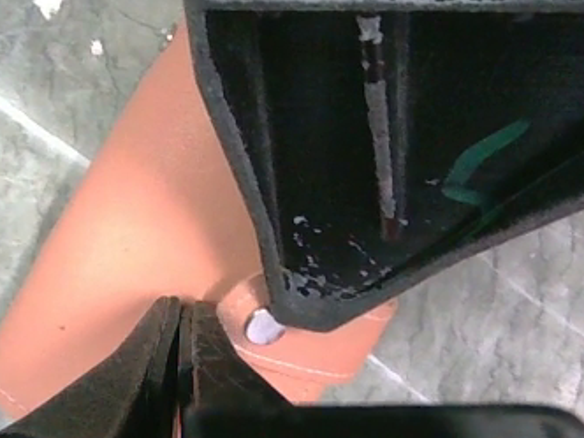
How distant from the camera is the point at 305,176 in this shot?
116mm

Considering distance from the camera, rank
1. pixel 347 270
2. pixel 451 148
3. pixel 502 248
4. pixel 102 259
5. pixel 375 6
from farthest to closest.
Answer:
pixel 502 248, pixel 102 259, pixel 347 270, pixel 451 148, pixel 375 6

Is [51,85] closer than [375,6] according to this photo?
No

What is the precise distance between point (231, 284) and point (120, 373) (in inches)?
2.23

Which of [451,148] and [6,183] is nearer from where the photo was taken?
[451,148]

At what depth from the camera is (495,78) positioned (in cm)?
9.6

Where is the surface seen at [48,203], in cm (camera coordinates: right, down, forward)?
(-5.9, -0.4, 16.2)

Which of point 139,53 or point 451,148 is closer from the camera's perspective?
point 451,148

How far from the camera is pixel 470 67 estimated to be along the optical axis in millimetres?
96

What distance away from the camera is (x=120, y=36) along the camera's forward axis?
15.6 centimetres

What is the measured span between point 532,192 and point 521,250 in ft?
0.29

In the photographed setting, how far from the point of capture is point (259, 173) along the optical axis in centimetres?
11.2

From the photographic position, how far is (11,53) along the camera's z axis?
0.498ft

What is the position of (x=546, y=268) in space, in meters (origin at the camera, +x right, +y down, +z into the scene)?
(0.067, 0.013, 0.192)

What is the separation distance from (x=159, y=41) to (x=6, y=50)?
0.115 feet

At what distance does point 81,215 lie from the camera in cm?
14.9

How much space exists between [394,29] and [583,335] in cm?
14.1

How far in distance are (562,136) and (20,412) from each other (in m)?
0.12

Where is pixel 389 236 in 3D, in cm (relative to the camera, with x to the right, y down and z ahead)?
(1.6, 0.3, 11.9)

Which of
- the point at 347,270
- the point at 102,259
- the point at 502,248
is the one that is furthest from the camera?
the point at 502,248

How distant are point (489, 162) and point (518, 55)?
17mm

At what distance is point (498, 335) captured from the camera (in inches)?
7.66

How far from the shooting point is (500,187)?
0.352 ft
